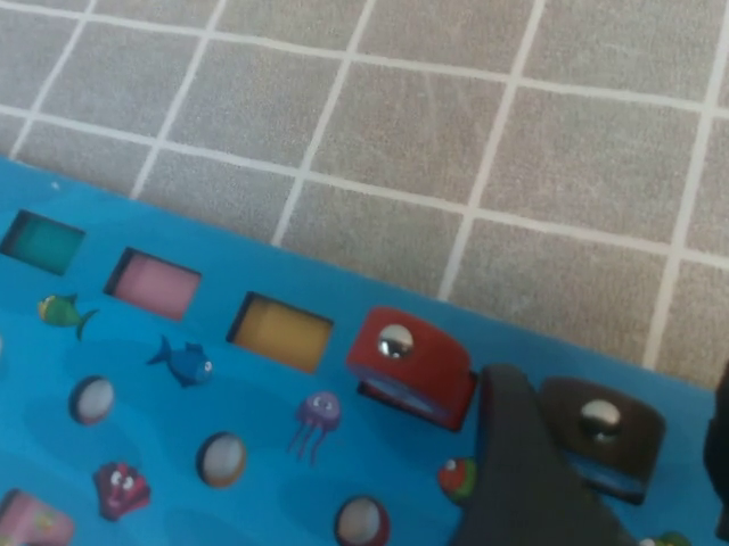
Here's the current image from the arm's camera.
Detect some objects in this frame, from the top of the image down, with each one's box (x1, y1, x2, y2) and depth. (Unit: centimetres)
blue puzzle board: [0, 162, 720, 546], 16.0 cm
pink wooden block: [114, 254, 199, 320], 18.0 cm
red wooden block: [347, 307, 477, 431], 13.0 cm

